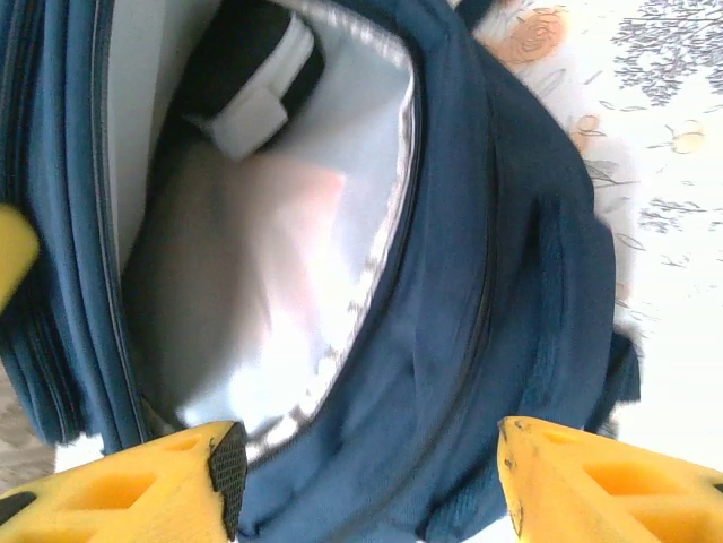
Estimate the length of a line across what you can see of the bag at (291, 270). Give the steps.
Physical span ≈ 20.8 cm
Endpoints: (32, 270), (613, 270)
Span in the image = 613 - 32 = 581 px
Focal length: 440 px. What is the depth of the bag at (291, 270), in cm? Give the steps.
Depth = focal length × physical span / span in the image = 440 × 20.8 / 581 = 15.8 cm
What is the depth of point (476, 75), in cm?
15.3
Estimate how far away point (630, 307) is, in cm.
19.5
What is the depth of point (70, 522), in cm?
5.8
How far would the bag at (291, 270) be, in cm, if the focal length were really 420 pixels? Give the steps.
Depth = focal length × physical span / span in the image = 420 × 20.8 / 581 = 15.0 cm
